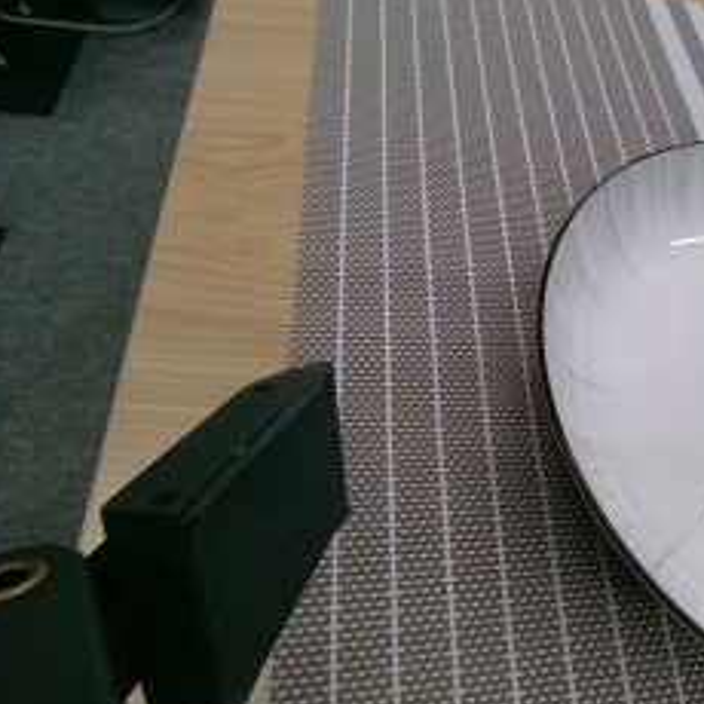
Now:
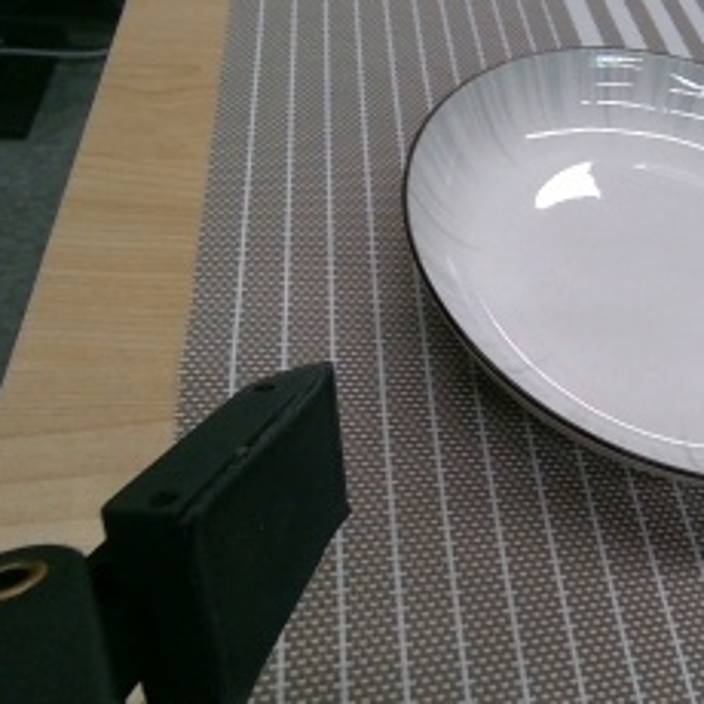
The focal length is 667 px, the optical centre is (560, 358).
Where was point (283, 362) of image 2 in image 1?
[391, 529]
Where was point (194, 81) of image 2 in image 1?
[280, 154]
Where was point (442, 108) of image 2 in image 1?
[573, 223]
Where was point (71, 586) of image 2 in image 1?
on the gripper
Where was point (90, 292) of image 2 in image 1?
[172, 433]
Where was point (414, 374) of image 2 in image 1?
[537, 545]
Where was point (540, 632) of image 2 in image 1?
out of view
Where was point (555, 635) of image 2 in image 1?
out of view
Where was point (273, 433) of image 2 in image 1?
on the gripper
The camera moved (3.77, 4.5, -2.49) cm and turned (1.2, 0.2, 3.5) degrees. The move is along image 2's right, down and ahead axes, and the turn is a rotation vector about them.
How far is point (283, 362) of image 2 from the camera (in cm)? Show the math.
Same point in image 1: (391, 529)
Lens distortion: small
With the camera's turn undone = (391, 529) rotated by (-1.2, -0.2, -3.5) degrees = (399, 554)
Shift in y = 554 - 362 = 192 px
Pixels from centre = 554 - 358 = 196 px
Depth = (focal length * move down - pixels from centre * move ahead) / shift = (667 * 4.5 - 196 * (-2.49)) / 192 = (3001.5 - (-488.04)) / 192 = 3489.54 / 192 = 18.2 cm
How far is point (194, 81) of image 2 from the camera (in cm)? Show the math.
Same point in image 1: (280, 154)
Lens distortion: small
With the camera's turn undone = (280, 154) rotated by (-1.2, -0.2, -3.5) degrees = (267, 186)
Shift in y = 186 - 81 = 105 px
Pixels from centre = 186 - 358 = -172 px
Depth = (focal length * move down - pixels from centre * move ahead) / shift = (667 * 4.5 - (-172) * (-2.49)) / 105 = (3001.5 - 428.28) / 105 = 2573.22 / 105 = 24.5 cm
